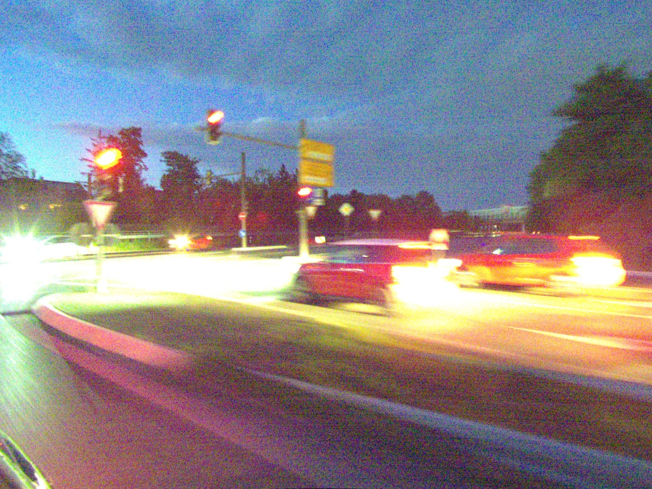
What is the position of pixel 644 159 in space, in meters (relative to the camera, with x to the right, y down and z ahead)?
(15.62, -4.07, 19.91)

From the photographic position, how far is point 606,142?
76.6 ft

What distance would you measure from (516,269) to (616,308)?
7.67 ft

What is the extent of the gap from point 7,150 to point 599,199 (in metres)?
65.2

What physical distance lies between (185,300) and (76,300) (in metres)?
2.43

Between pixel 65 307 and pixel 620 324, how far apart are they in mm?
10201

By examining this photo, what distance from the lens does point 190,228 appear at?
5295 centimetres

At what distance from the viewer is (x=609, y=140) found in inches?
912

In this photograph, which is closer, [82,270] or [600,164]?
[82,270]

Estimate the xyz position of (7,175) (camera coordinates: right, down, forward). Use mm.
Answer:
(-42141, -8886, 53876)

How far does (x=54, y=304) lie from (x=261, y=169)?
5511 centimetres

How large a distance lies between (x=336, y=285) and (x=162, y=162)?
1976 inches

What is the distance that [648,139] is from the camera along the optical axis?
795 inches

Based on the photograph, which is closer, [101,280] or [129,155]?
[101,280]

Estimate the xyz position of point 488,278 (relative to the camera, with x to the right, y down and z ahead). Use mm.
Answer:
(4200, 847, 10517)

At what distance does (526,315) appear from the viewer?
7.62 meters

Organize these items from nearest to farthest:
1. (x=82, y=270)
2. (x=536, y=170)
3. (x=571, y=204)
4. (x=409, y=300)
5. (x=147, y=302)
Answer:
(x=409, y=300)
(x=147, y=302)
(x=82, y=270)
(x=571, y=204)
(x=536, y=170)

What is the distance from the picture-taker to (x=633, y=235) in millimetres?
20135

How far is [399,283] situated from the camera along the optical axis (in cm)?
749

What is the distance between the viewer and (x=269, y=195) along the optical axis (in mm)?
65136

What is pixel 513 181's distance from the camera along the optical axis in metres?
28.7

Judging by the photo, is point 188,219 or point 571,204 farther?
point 188,219

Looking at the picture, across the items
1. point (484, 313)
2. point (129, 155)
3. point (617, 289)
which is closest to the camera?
point (484, 313)
